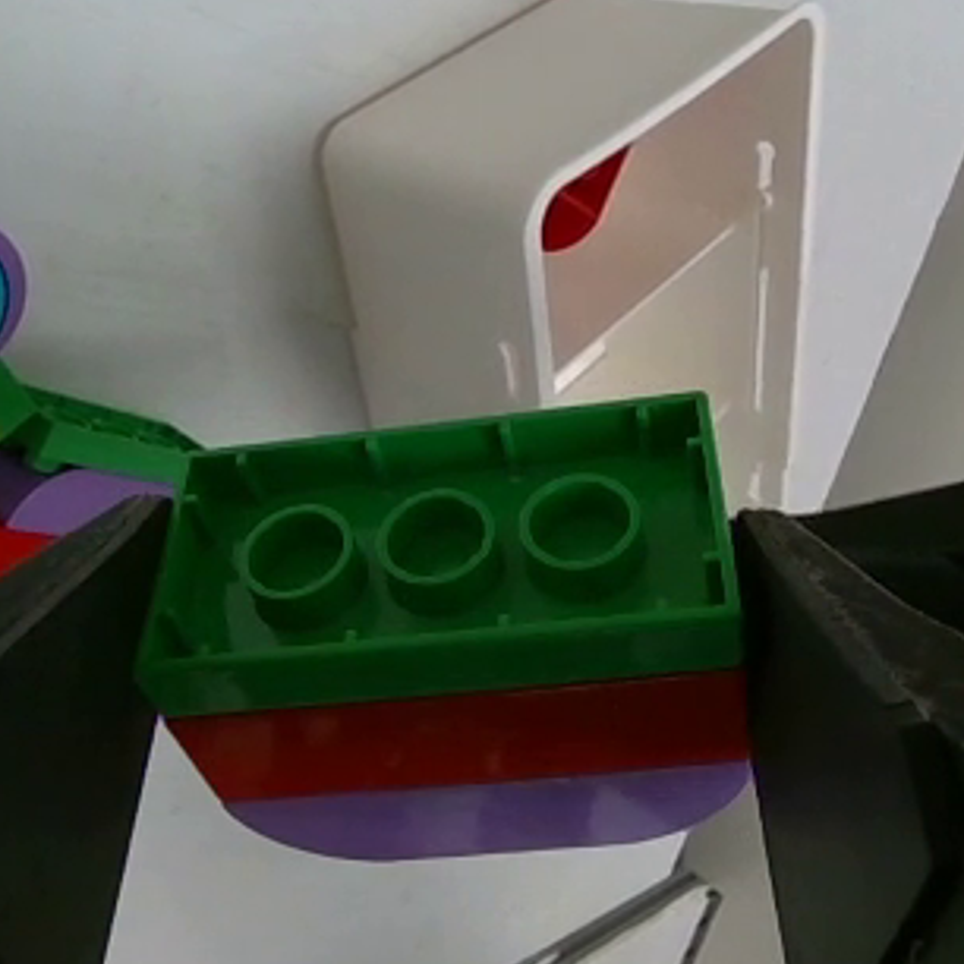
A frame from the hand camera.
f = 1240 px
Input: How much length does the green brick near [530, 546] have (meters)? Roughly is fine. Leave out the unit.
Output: 0.06
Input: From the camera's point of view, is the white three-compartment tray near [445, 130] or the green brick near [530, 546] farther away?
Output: white three-compartment tray
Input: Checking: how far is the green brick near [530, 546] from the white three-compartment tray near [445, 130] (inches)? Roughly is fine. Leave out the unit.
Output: 9
